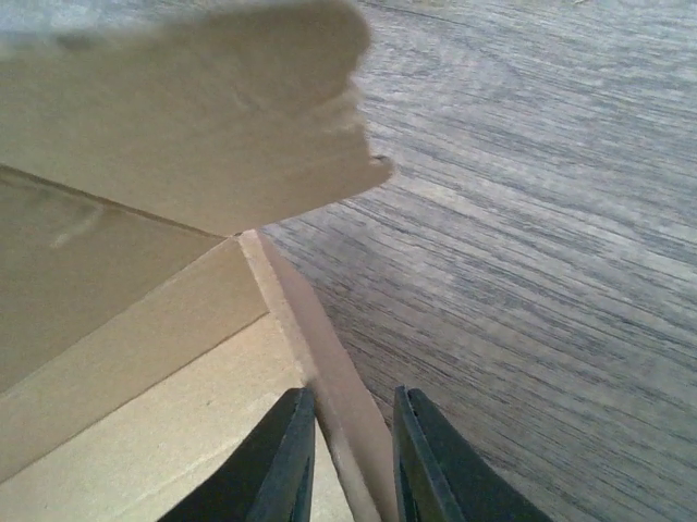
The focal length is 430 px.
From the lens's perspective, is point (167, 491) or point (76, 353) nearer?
point (76, 353)

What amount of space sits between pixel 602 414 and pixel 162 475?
0.150 meters

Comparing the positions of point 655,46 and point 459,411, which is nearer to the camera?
point 459,411

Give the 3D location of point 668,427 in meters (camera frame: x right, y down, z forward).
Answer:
(0.089, 0.046, 0.117)

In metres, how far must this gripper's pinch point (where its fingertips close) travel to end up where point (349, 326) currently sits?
0.059

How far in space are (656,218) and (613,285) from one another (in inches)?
1.06

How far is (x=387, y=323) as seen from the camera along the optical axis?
0.491ft

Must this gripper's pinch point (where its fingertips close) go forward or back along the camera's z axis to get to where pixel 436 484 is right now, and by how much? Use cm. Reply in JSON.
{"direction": "back", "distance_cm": 3.8}

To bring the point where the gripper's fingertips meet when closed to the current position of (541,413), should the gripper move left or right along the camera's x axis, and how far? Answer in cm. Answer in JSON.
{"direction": "right", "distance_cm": 5.7}

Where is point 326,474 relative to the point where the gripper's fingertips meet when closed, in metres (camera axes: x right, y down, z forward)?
(-0.008, 0.037, 0.045)

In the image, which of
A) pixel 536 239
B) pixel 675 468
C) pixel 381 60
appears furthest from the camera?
pixel 381 60

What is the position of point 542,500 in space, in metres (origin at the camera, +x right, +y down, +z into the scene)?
(0.056, 0.068, 0.119)

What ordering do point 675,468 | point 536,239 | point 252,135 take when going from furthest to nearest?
point 536,239, point 675,468, point 252,135

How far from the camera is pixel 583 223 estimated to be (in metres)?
0.142

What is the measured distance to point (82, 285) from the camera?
91 millimetres

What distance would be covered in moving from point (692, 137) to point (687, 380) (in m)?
0.081

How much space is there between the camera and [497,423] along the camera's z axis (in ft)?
0.424

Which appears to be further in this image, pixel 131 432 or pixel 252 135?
pixel 131 432

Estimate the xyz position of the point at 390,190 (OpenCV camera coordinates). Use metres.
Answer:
(0.017, -0.028, 0.167)

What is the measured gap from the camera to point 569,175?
0.487 feet

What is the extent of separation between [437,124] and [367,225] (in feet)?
0.166

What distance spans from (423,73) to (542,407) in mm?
139

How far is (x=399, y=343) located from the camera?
0.480 feet

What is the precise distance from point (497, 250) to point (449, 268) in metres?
0.017

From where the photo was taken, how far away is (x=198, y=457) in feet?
0.501

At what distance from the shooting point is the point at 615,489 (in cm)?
11.6

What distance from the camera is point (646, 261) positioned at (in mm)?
132
